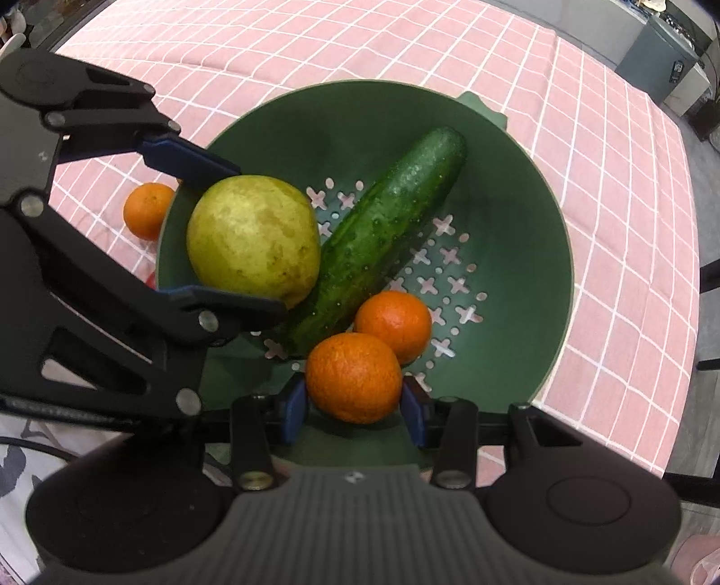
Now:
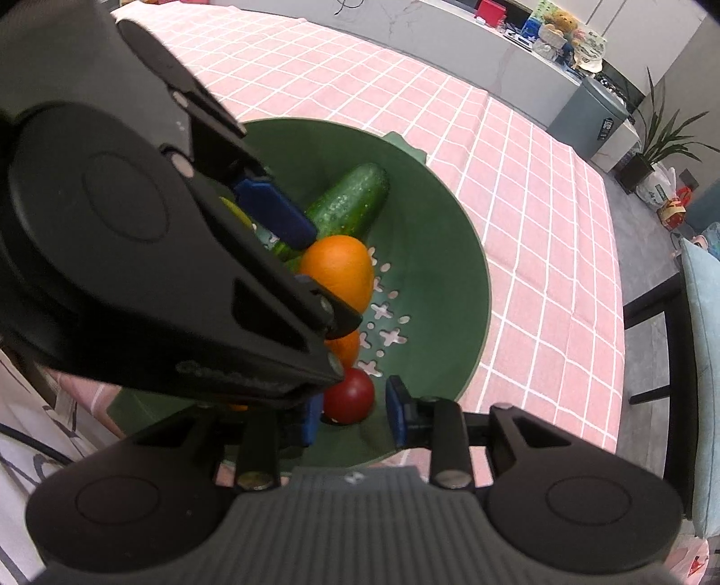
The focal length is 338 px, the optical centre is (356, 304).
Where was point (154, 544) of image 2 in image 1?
on the gripper
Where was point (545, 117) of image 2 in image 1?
[614, 55]
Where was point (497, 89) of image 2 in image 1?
[564, 25]
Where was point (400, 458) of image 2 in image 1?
hidden
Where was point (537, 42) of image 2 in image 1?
out of view
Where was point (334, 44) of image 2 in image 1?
out of view
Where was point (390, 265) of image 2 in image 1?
[469, 235]
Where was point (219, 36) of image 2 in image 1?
out of view
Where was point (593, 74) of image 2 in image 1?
[658, 13]
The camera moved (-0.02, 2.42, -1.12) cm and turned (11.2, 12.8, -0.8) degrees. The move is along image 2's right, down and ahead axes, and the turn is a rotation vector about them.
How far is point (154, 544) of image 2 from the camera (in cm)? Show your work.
Match in image 1: it moves with the camera, so can't triangulate
Estimated depth ≈ 3.4 cm
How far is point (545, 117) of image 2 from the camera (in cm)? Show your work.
Match in image 1: (614, 55)
Lens distortion: too large to triangulate
Estimated depth ≈ 125.7 cm
